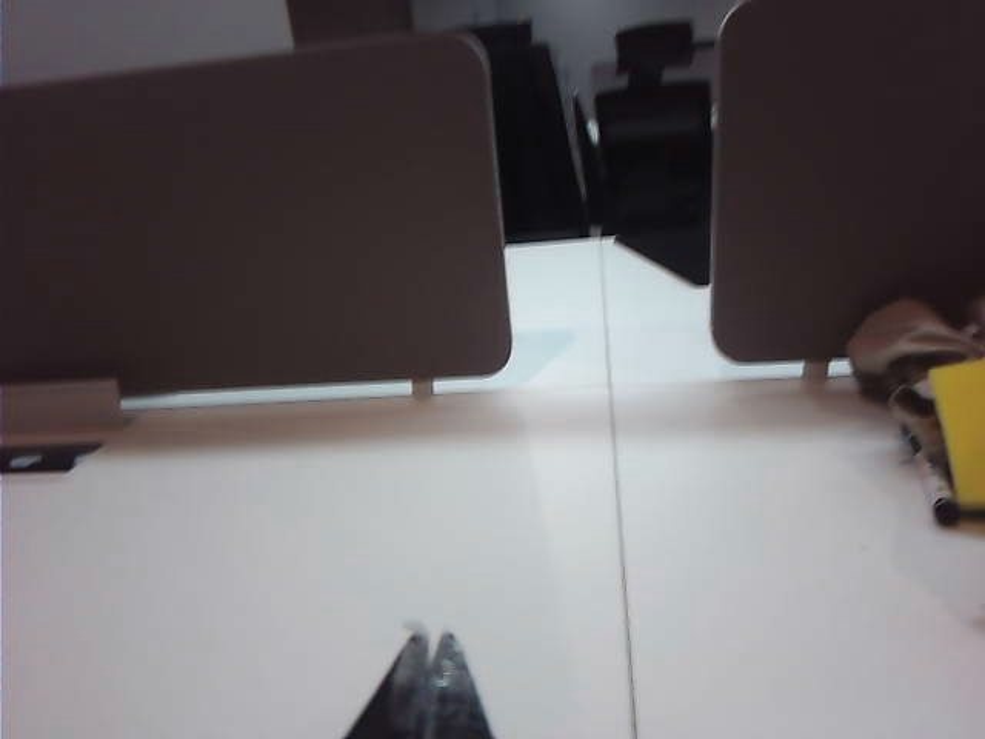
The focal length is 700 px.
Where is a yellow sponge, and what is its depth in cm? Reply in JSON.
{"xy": [959, 384], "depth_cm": 49.7}
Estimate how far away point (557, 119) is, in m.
2.43
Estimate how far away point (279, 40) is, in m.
2.82
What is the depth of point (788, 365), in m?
0.74
